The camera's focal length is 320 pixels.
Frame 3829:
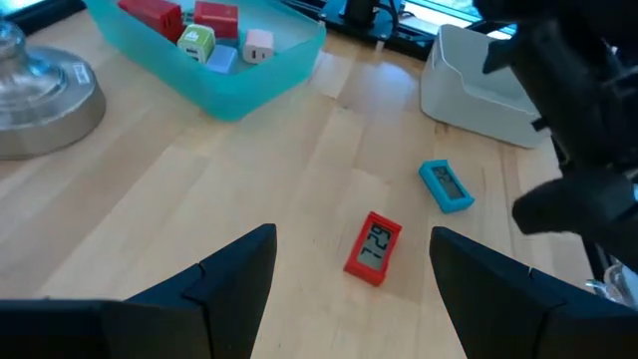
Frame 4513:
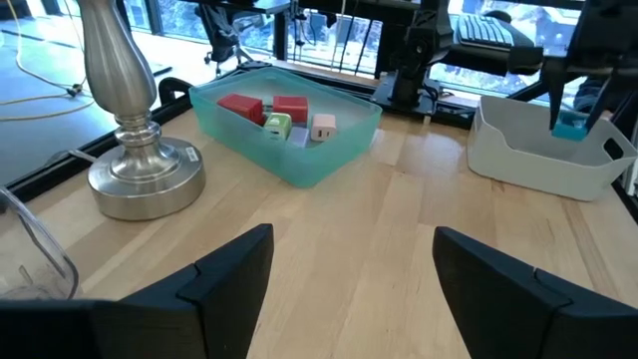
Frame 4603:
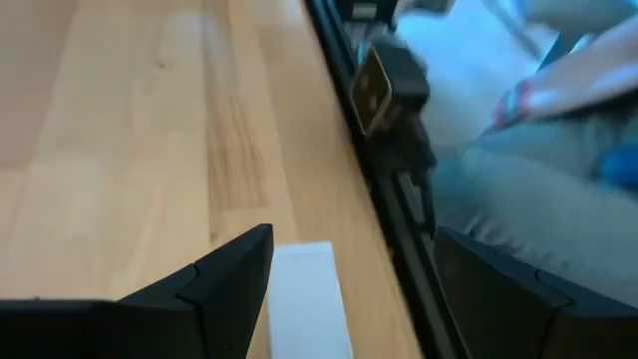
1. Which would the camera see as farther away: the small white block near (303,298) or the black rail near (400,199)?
The black rail.
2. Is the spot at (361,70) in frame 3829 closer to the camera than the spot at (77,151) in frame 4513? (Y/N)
N.
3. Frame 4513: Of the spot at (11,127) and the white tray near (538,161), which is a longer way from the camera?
The spot at (11,127).
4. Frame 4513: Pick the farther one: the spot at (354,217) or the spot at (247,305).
The spot at (354,217).
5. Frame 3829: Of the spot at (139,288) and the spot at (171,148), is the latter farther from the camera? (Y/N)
Y.
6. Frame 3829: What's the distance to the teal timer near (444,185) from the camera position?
Approx. 36.1 centimetres.
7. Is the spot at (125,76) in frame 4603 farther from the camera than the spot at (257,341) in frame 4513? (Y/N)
N.
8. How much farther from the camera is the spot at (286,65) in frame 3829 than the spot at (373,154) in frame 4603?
17.7 centimetres.
